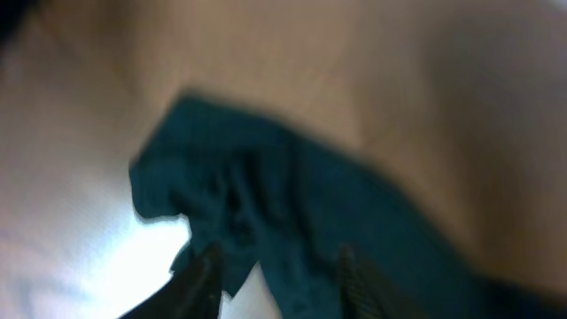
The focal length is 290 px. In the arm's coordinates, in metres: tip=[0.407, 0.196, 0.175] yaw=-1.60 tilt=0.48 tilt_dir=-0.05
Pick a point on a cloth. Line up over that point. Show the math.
Cloth: at (276, 198)
Spot straight below the gripper: (278, 205)
Offset right in the image ≈ -0.002 m
Offset up in the image ≈ 0.007 m
Image right, in the arm's axes = (cos(yaw), sin(yaw)) = (cos(-1.60), sin(-1.60)) = (-0.029, -1.000)
Image up, in the arm's axes = (-sin(yaw), cos(yaw)) = (1.000, -0.029)
Move = offset right × image right + offset up × image up = -0.002 × (-0.029, -1.000) + 0.007 × (1.000, -0.029) = (0.007, 0.002) m
Goal = tip + move = (0.407, 0.196) + (0.007, 0.002) = (0.414, 0.198) m
Length of the move = √(0.007² + 0.002²) = 0.007 m
Lined up before the move (within 0.02 m)? 0.007 < 0.02, so yes
